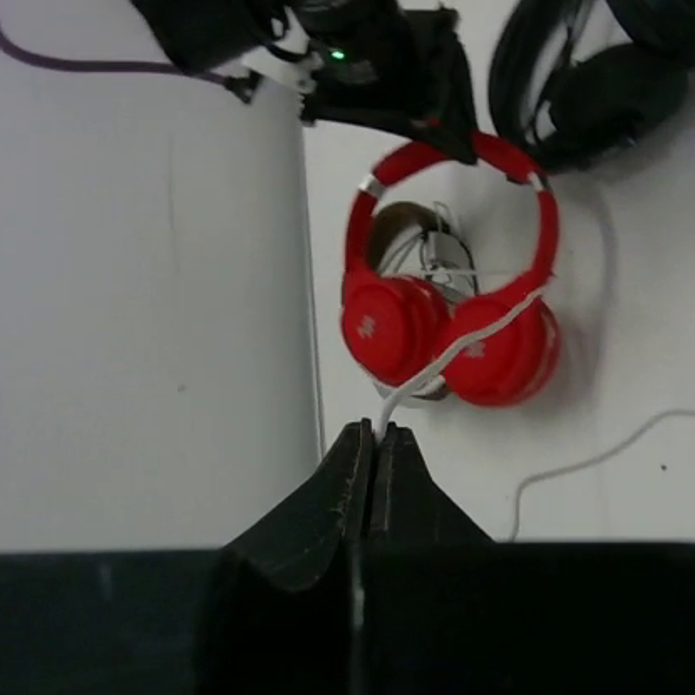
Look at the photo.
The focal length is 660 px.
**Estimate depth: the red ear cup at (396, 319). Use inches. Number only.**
17.8

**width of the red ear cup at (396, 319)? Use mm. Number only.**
69

